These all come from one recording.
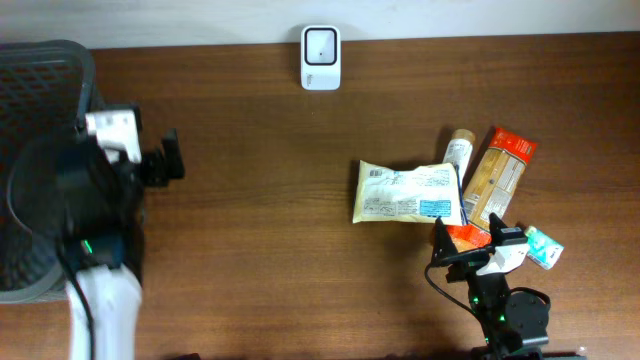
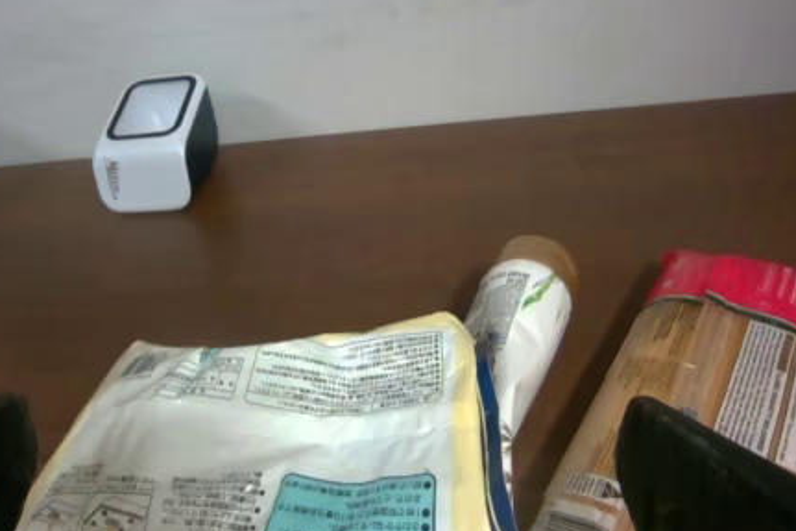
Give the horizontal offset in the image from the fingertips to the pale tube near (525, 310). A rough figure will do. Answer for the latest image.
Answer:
4 inches to the right
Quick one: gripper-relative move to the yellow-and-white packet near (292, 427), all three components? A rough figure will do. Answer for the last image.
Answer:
1 inch to the left / 4 inches down / 4 inches forward
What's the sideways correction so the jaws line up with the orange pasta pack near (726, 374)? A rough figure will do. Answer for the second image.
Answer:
7 inches to the right
